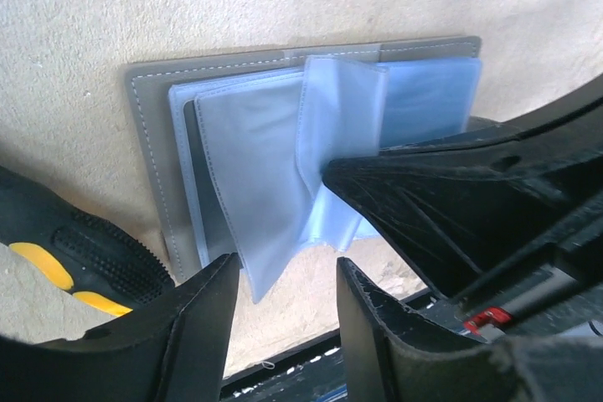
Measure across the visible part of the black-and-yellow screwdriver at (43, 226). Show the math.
Real span ≈ 2.2 cm
Endpoints: (25, 256), (61, 199)
Apparent span = sqrt((61 - 25)^2 + (256 - 199)^2) = 67 px
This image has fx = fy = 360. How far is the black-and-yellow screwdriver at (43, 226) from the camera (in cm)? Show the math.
Distance = focal length * real span / apparent span = 360 * 2.2 / 67 = 11.8 cm
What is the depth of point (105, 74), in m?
0.120
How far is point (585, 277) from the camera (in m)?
0.109
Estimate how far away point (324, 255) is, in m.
0.216
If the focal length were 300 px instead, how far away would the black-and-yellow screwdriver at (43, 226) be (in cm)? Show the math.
Distance = focal length * real span / apparent span = 300 * 2.2 / 67 = 9.9 cm
